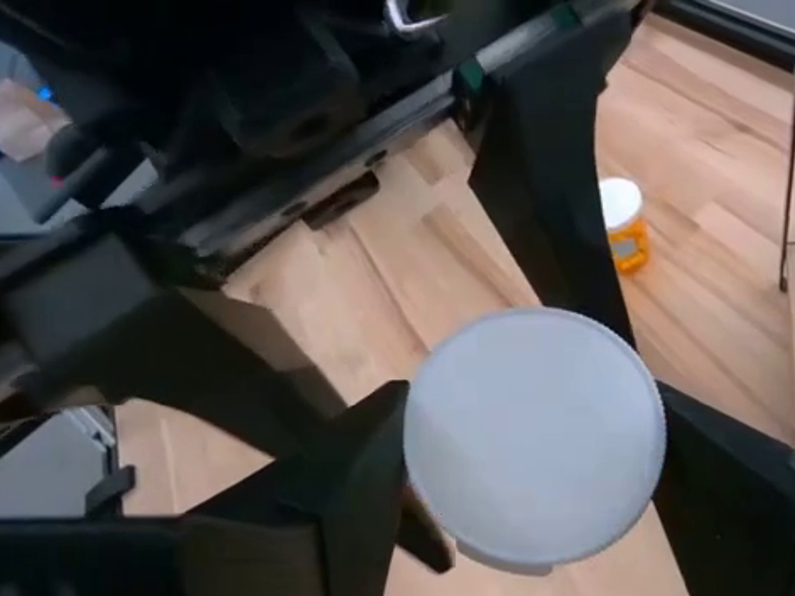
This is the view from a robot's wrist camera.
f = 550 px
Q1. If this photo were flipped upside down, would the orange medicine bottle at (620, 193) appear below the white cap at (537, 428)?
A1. yes

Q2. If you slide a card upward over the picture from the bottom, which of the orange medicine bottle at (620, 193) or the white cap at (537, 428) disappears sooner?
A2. the white cap

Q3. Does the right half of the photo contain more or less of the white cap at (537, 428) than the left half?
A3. more

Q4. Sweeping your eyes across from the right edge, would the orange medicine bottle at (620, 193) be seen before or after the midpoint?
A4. before

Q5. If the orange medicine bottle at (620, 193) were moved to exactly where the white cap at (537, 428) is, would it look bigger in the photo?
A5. yes

